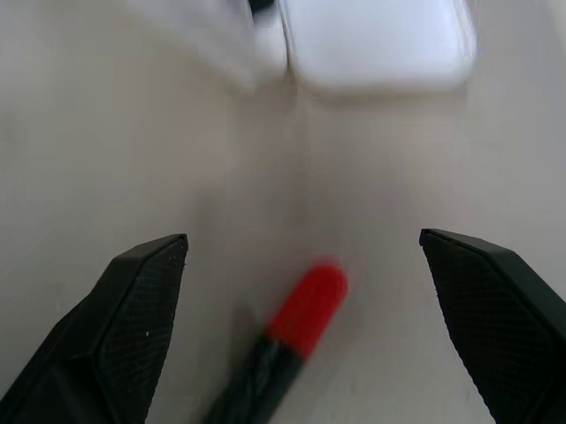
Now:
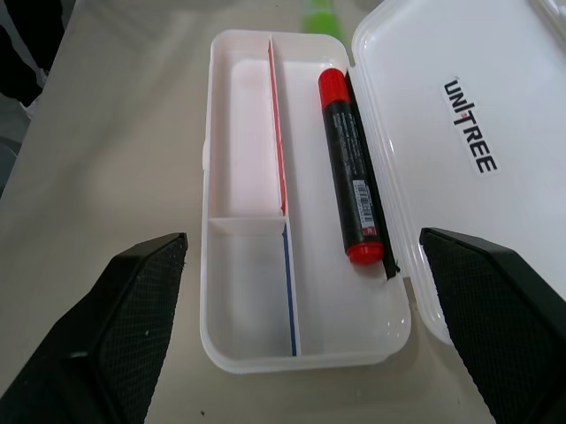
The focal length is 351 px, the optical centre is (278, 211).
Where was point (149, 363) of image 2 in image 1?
on the gripper
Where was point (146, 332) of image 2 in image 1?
on the gripper
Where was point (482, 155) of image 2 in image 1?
out of view
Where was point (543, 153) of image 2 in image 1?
out of view
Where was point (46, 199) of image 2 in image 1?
out of view
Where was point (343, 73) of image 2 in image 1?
out of view
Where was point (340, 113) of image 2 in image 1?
out of view
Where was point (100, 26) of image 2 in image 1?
out of view
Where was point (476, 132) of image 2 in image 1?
out of view
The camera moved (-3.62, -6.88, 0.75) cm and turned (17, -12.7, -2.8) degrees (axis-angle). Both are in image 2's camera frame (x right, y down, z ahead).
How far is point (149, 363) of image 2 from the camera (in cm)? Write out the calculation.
Same point in image 1: it moves with the camera, so can't triangulate
Depth ≈ 7.2 cm
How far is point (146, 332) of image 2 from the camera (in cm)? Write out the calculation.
Same point in image 1: it moves with the camera, so can't triangulate
Depth ≈ 7.1 cm
